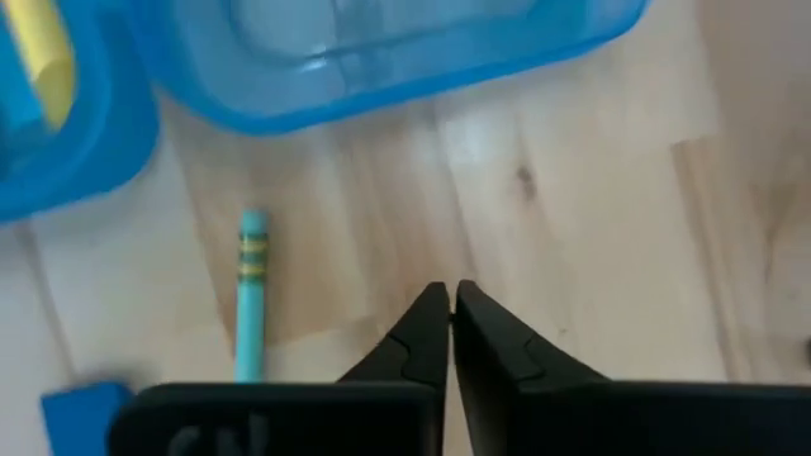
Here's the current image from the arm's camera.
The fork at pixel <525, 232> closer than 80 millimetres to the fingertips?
The camera can't see the fork from here.
Do you see a teal pen anywhere?
Yes
